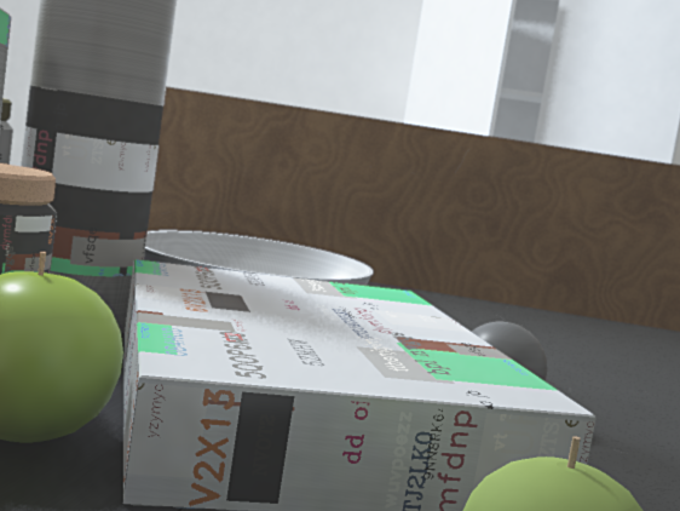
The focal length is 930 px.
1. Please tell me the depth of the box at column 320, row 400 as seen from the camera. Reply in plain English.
Estimated at 37.3 cm.
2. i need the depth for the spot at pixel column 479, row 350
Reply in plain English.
The depth is 49.8 cm.
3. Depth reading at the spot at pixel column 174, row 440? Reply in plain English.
Roughly 36.3 cm.
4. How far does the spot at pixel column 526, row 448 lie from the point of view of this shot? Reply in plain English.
Somewhere near 39.7 cm.
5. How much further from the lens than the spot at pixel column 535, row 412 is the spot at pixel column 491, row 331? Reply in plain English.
17.3 cm.
